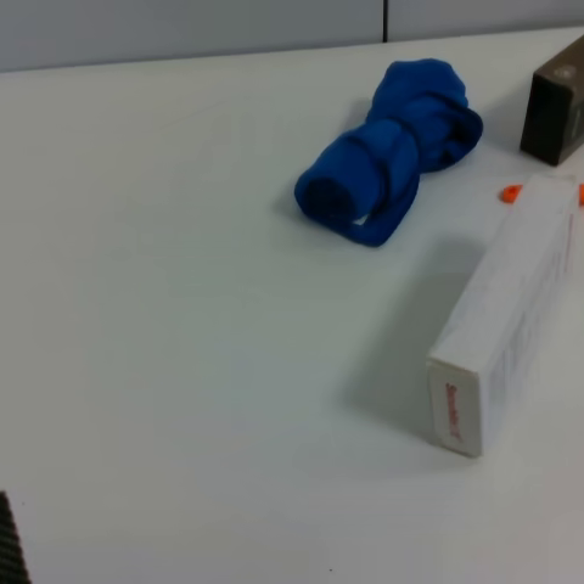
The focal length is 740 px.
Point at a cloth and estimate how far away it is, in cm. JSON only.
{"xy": [359, 189], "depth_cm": 48.1}
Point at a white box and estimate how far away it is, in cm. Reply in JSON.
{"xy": [483, 349], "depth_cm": 35.1}
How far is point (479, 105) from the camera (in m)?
0.606
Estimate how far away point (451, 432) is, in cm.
39.1
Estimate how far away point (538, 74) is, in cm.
50.6
